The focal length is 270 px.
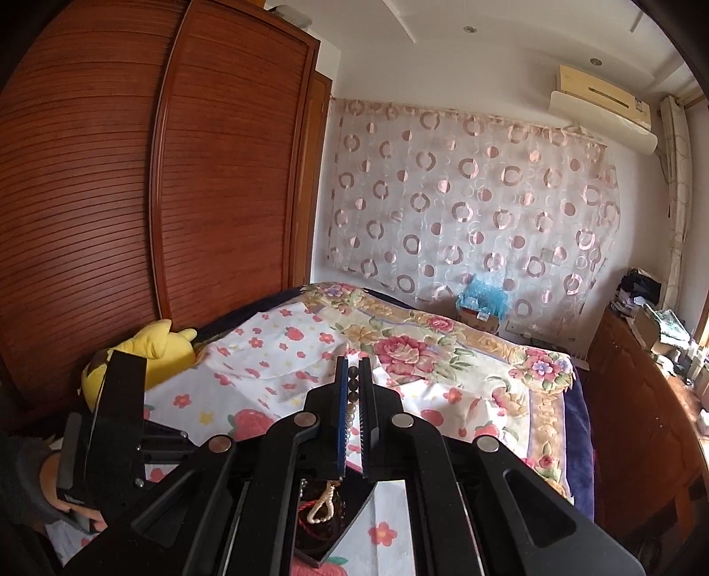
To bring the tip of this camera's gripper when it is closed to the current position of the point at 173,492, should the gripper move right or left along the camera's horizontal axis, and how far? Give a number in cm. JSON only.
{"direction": "left", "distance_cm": 4.6}

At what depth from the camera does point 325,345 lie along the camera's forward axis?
105.7 centimetres

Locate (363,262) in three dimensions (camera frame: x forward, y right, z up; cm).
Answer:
(223.2, 8.0, 29.3)

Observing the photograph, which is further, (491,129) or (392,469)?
(491,129)

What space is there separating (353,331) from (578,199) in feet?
5.590

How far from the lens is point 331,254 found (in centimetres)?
234.9

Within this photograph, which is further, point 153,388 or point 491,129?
point 491,129

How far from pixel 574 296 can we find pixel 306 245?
7.084 feet

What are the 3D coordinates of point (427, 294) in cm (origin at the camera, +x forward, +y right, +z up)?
(204.9, 57.3, 3.3)

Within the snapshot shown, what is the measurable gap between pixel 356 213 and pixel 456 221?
79.5 cm

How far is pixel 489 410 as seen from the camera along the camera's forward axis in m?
0.655

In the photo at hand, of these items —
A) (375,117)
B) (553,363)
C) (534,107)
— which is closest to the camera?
(553,363)

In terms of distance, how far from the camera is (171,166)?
0.667m

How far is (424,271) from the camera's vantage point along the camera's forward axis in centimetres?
200.5

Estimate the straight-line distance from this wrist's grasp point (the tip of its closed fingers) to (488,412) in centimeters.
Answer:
70.0

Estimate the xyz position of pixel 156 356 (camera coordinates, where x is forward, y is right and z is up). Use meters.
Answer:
(0.559, -0.507, -0.150)

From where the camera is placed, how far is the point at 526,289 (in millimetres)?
1653

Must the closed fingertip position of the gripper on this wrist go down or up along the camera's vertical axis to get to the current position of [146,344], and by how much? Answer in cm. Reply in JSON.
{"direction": "down", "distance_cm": 8.0}

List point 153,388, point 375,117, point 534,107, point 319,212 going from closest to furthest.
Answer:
point 153,388 → point 534,107 → point 375,117 → point 319,212

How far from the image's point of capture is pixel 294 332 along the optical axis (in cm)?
105.6

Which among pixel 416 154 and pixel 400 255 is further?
pixel 400 255

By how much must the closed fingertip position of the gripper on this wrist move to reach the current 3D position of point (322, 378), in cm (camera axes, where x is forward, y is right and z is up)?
(75.2, -10.3, -22.9)

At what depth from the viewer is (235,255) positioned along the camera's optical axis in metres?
1.070

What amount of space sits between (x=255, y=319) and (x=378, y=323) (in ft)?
1.866

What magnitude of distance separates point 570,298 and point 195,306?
2201mm

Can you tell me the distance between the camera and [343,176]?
2.060 metres

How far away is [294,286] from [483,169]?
57.53 inches
